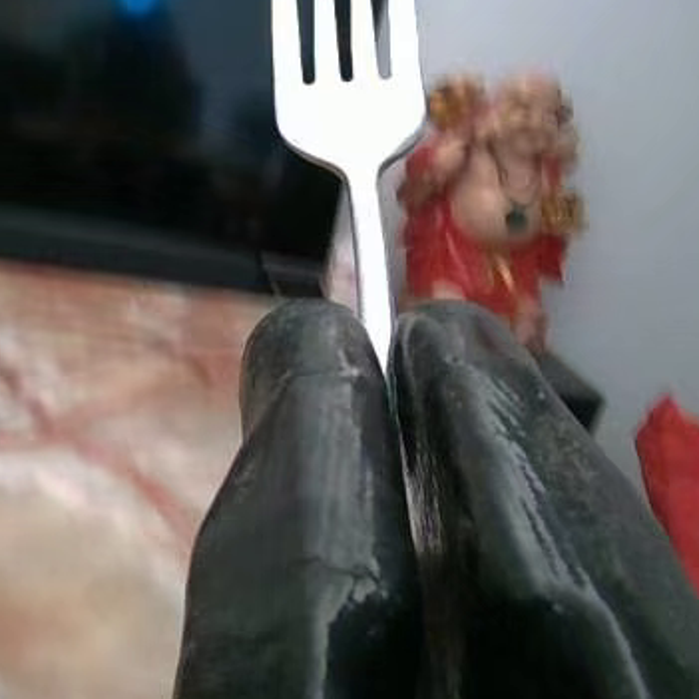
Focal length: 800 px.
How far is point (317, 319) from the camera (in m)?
0.090
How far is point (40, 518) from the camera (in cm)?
39.0
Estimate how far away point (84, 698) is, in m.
0.289
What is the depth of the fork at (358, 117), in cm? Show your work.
Actual size ≈ 2.2 cm
Edge pixels: (278, 122), (423, 114)
Size in pixels = √((423 - 278)² + (122 - 114)²) = 145 px
Depth = focal length × actual size / size in pixels = 800 × 2.2 / 145 = 12.1 cm
